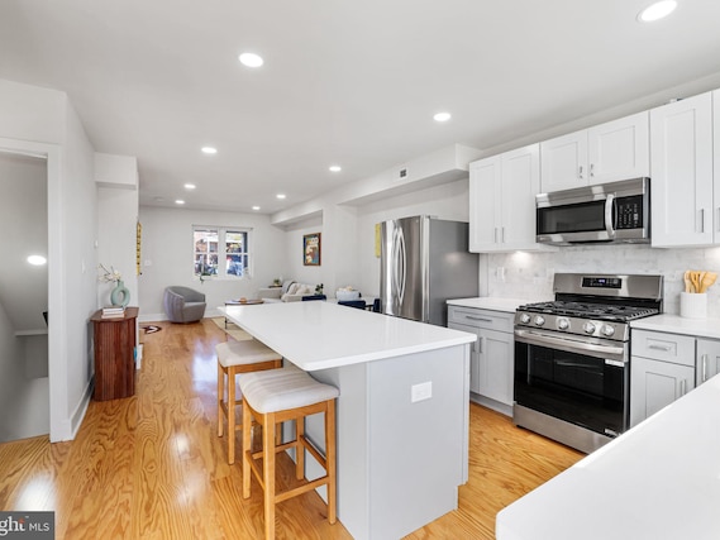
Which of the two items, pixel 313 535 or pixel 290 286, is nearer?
pixel 313 535

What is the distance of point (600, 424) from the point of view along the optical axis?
7.66 ft

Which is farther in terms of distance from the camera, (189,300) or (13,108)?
(189,300)

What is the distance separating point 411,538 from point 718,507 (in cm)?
147

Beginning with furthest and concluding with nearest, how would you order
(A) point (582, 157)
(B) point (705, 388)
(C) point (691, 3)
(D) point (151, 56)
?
(A) point (582, 157), (D) point (151, 56), (C) point (691, 3), (B) point (705, 388)

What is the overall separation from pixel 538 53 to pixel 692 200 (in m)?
1.30

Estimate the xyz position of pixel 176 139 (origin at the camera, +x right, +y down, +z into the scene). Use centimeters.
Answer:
(-179, -128, 371)

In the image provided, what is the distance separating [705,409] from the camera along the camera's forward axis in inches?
35.1

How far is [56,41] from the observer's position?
6.83ft

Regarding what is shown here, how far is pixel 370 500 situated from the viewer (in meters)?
1.59

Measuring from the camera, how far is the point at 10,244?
347 cm

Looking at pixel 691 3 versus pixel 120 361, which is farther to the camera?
pixel 120 361

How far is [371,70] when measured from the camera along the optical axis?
2343 mm

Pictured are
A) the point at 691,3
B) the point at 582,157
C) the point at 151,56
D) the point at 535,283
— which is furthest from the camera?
the point at 535,283

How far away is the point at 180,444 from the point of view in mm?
2600

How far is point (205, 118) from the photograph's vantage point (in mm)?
3159

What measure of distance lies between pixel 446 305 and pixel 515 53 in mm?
2189

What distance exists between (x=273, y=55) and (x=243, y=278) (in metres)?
7.29

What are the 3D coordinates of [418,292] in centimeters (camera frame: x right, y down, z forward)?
(58, 22, 362)

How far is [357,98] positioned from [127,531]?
2873 millimetres

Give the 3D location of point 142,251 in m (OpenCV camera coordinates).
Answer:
(-4.54, -0.40, 7.93)

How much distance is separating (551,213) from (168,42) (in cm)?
282

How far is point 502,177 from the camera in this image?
10.8 ft
